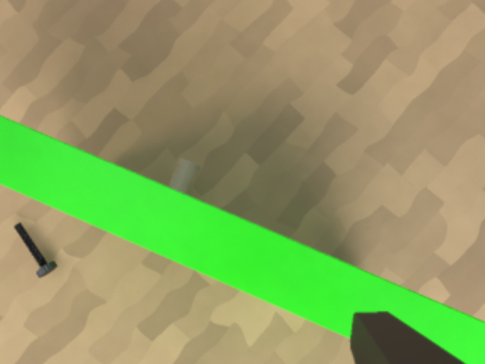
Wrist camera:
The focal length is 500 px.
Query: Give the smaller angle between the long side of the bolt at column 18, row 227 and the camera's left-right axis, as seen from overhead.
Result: 54 degrees
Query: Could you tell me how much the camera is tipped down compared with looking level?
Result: 83 degrees
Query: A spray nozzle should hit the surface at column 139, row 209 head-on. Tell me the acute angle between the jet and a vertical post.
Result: 0 degrees
